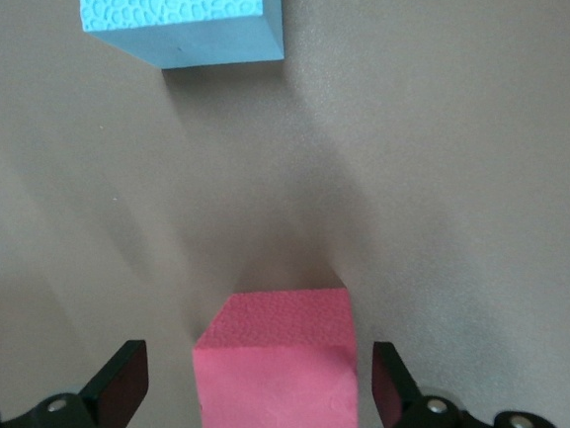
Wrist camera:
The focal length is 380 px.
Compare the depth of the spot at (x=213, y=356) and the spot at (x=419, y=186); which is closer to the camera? The spot at (x=213, y=356).
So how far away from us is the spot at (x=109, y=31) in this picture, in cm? 12.3 cm.
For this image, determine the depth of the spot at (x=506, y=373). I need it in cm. 18.5 cm.
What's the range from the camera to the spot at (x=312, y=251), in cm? 18.6 cm.
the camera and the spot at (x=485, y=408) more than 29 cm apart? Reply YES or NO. NO.
